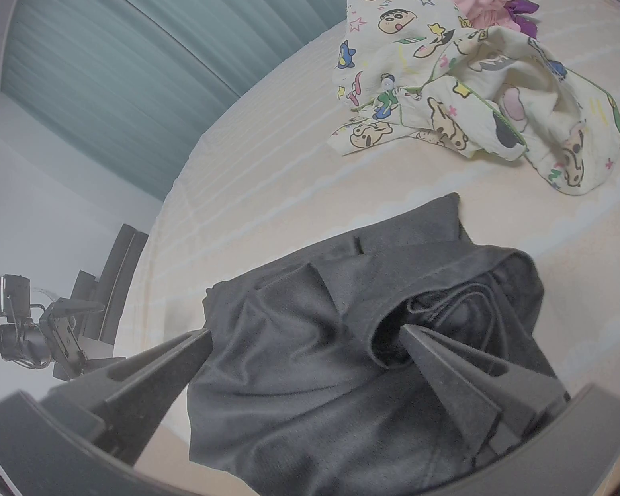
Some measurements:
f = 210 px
how far past the spot at (343, 55) is the spot at (127, 216), depth-wise
In inches, please. Digits only.
59.2
Say the depth of the spot at (230, 353). In inches, please. Digits only.
6.8
Compute the depth of the spot at (350, 392) in camera coordinates. In inches, please. Digits only.
4.5
what is distance between the spot at (475, 315) and the spot at (350, 392)
In inches, please. Digits only.
3.3
Tell me if the spot at (200, 92) is beyond 22 inches from the camera.
Yes.
Depth of the spot at (119, 231) from the viewer, in inches? Digits only.
64.2
What distance is the spot at (475, 315) from the camera at, in inches? Digits only.
3.7
Estimate the real-world distance between the spot at (230, 353) and the spot at (127, 216). In inches, please. Digits only.
97.6
